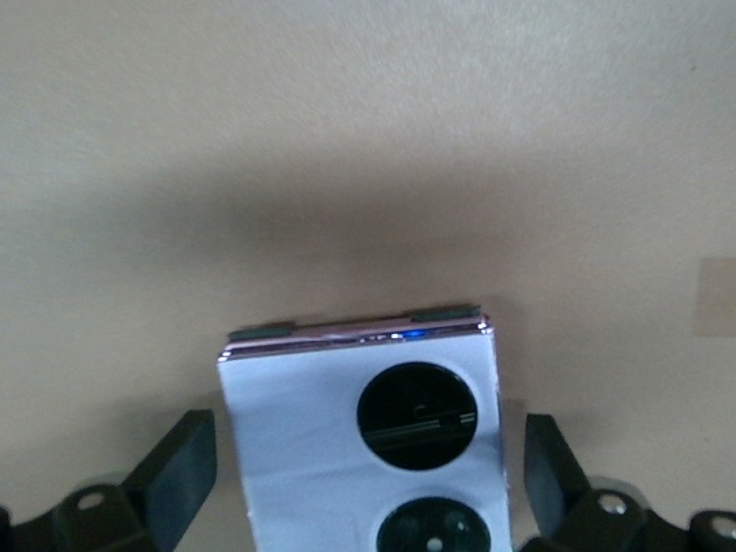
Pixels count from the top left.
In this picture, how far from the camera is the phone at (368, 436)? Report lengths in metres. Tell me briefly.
The distance between the lens and the phone at (368, 436) is 0.142 m.

